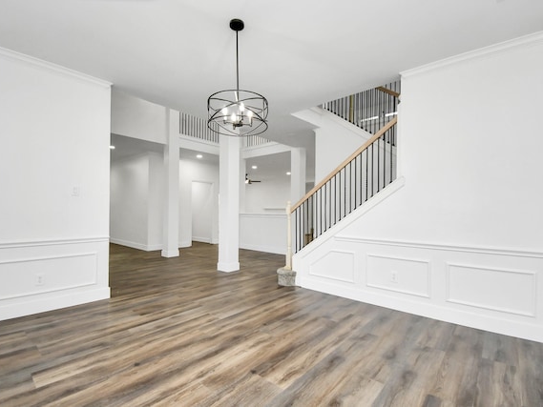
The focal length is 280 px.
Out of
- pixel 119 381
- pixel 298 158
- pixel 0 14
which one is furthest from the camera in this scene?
pixel 298 158

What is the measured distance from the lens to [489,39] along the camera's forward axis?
2829 mm

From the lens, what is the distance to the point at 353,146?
17.8 feet

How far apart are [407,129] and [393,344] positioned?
2.40 m

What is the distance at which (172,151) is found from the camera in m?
6.91

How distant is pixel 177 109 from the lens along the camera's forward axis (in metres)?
4.63

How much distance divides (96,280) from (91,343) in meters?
1.37

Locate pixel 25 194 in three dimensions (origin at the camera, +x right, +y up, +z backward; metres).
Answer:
(-2.70, 0.09, -3.00)

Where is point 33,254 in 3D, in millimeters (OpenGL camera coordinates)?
(-2660, -575, -3065)

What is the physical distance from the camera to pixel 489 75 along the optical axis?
9.82 feet

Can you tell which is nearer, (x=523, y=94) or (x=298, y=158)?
(x=523, y=94)

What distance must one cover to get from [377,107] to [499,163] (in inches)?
142

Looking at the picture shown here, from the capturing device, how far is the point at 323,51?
302 centimetres

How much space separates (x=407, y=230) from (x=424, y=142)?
104 cm

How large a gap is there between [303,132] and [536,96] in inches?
146

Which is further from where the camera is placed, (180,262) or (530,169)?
(180,262)

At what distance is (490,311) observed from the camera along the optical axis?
2899 mm

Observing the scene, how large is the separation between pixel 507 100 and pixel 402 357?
8.73 feet

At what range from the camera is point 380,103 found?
6097mm

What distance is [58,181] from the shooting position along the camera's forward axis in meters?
3.23

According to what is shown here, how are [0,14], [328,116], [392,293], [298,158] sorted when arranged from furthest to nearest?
[298,158]
[328,116]
[392,293]
[0,14]

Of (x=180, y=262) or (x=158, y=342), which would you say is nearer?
(x=158, y=342)

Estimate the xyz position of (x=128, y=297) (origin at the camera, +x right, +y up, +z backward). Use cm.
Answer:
(-188, -123, -363)
